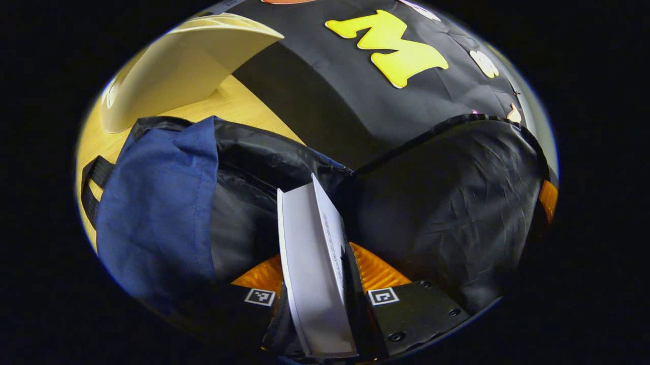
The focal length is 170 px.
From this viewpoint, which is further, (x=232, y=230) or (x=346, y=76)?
(x=346, y=76)

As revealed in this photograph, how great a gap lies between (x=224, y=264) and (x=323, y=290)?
0.268 feet

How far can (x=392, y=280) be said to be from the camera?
0.08 m

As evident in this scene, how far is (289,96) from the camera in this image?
352 millimetres

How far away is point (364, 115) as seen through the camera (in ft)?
1.22

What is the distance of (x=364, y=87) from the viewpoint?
0.33m

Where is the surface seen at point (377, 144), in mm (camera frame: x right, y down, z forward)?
(152, -128, 421)

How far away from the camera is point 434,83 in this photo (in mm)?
291

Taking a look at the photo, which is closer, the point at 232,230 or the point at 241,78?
the point at 232,230

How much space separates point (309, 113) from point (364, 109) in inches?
5.71

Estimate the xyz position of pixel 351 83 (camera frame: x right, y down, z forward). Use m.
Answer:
(0.069, -0.288, 0.325)

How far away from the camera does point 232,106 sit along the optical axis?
25.8cm

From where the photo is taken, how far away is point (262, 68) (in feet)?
0.95

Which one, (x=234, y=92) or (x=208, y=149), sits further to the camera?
(x=234, y=92)

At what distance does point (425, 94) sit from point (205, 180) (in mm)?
523

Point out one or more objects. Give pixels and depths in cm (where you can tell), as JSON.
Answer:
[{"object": "white-paged book", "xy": [315, 268], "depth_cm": 8.1}, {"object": "open blue schoolbag", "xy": [167, 203]}]

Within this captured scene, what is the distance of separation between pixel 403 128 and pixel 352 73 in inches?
8.63

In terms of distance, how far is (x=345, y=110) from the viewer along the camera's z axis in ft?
1.21
